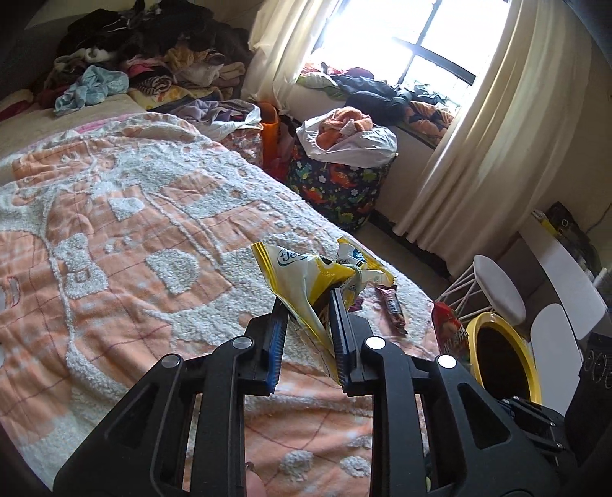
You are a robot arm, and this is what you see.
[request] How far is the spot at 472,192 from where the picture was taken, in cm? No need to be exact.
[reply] approx. 102 cm
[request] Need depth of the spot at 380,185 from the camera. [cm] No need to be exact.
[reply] approx. 115 cm
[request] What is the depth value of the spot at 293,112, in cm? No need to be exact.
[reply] approx. 151 cm
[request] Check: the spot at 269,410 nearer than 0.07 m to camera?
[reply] no
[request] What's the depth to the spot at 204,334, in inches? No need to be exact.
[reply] approx. 7 in
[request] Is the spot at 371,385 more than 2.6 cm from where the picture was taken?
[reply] yes
